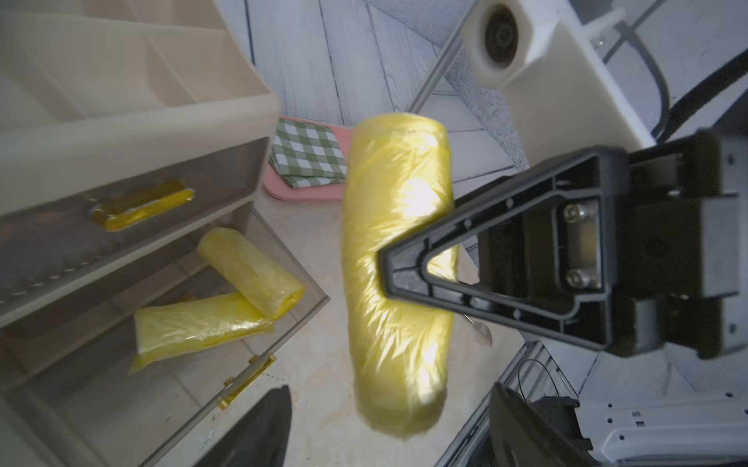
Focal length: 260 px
From the hand camera's perspective, the bottom drawer near 99,414 is offset from the gripper centerline by 5.7 inches down.
